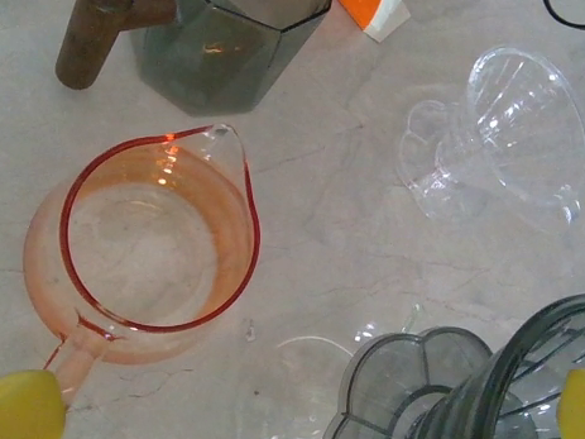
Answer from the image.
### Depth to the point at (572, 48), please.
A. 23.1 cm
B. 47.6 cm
B.

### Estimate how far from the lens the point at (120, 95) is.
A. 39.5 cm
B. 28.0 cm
B.

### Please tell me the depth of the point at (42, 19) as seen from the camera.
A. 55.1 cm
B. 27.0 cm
B.

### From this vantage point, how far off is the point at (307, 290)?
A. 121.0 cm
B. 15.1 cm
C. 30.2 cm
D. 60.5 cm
C.

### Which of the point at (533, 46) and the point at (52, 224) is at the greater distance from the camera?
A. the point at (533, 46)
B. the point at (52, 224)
A.

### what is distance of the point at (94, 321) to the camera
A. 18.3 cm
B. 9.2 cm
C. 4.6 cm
A.

